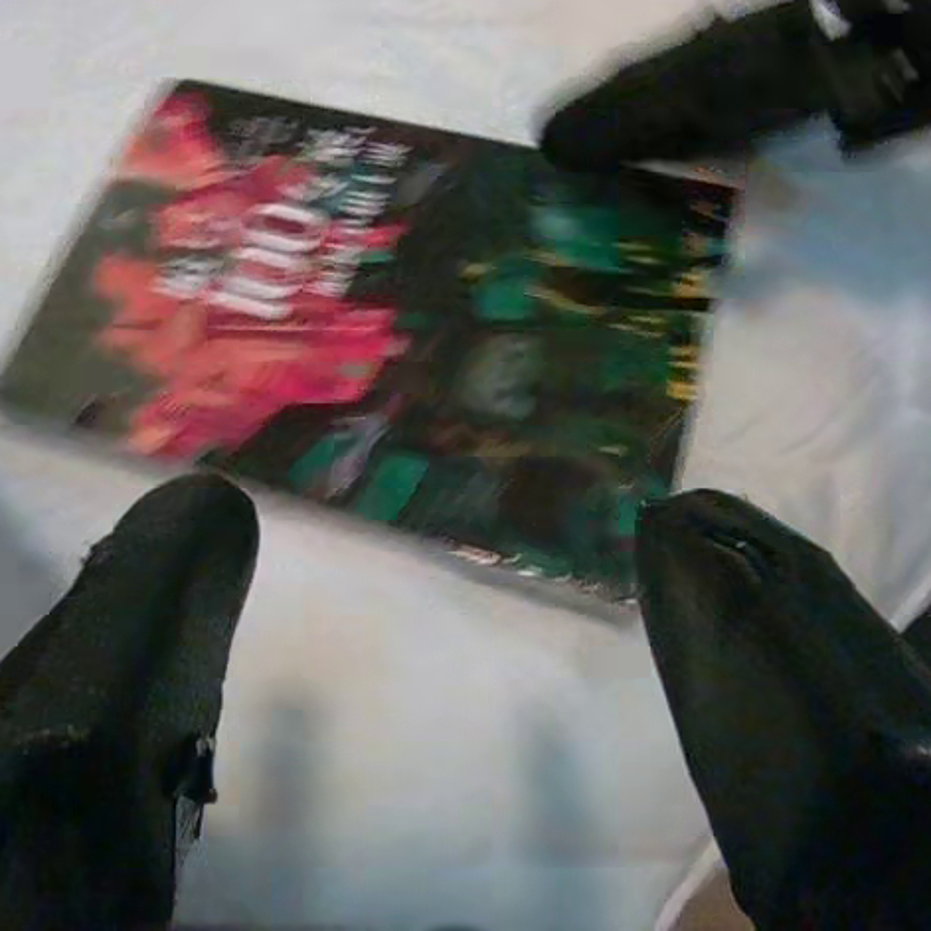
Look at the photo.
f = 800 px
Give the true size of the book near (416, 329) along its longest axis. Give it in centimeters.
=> about 19.9 centimeters
